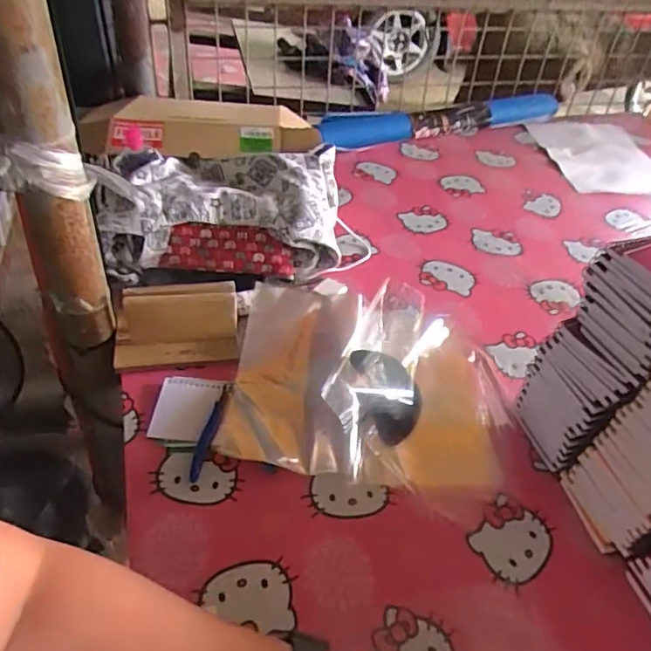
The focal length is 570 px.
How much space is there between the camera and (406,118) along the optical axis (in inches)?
44.53

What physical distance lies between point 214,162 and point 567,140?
31.14 inches

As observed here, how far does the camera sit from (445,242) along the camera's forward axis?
91.8 cm

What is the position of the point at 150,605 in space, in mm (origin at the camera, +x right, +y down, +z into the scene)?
(-107, 172, 352)

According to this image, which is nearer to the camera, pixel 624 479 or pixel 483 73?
pixel 624 479

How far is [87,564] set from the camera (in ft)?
1.169

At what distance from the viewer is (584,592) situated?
525 millimetres

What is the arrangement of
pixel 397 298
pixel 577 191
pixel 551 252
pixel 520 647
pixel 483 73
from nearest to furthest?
pixel 520 647, pixel 397 298, pixel 551 252, pixel 577 191, pixel 483 73

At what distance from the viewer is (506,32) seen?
3.905ft

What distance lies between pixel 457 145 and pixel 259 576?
0.975 m

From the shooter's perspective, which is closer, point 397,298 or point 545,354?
point 545,354

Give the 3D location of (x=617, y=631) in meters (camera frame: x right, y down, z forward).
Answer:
(0.256, 0.269, 0.503)

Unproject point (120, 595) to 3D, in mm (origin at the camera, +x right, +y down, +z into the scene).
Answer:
(-125, 165, 350)

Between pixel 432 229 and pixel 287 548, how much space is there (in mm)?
594

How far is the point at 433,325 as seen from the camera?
778mm

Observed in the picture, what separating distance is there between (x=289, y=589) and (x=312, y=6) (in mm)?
1143

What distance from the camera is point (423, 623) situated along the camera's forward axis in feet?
1.623

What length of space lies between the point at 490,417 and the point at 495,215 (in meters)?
0.458

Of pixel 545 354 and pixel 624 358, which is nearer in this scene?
pixel 624 358

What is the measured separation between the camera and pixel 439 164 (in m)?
1.114

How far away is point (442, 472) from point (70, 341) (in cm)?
44.9

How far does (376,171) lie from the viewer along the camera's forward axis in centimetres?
106.9

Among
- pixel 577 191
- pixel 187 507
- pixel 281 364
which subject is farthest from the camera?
pixel 577 191
